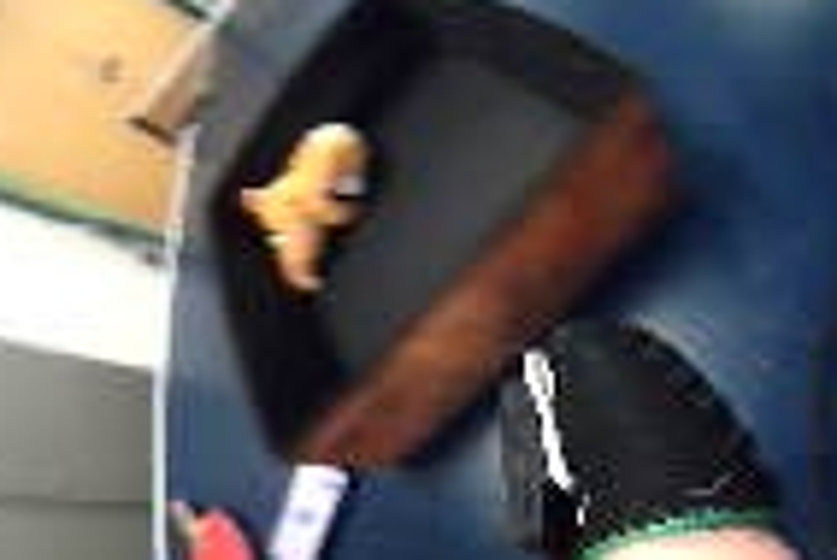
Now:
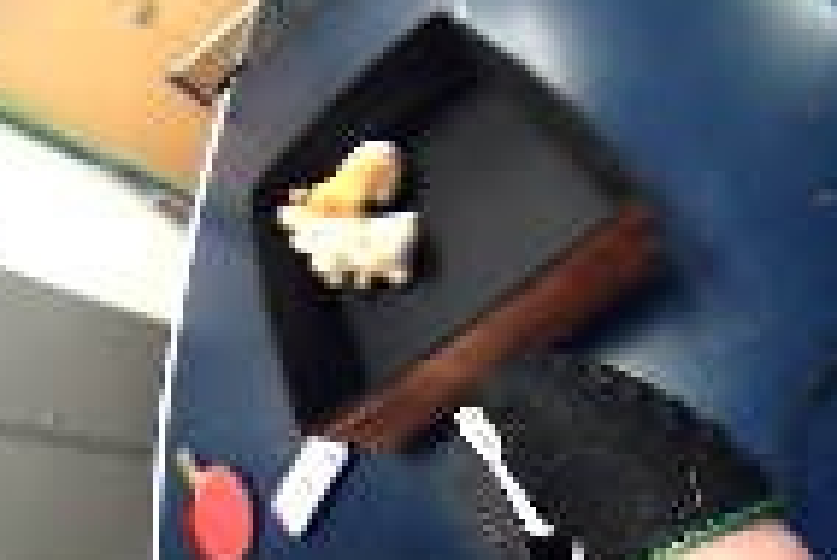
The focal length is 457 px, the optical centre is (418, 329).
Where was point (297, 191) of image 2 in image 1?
[256, 190]
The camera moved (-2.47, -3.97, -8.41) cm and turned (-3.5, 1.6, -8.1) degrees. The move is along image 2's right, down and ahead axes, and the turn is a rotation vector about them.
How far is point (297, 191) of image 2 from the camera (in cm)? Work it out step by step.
Same point in image 1: (256, 190)
Lens distortion: too large to triangulate
Depth ≈ 63.7 cm
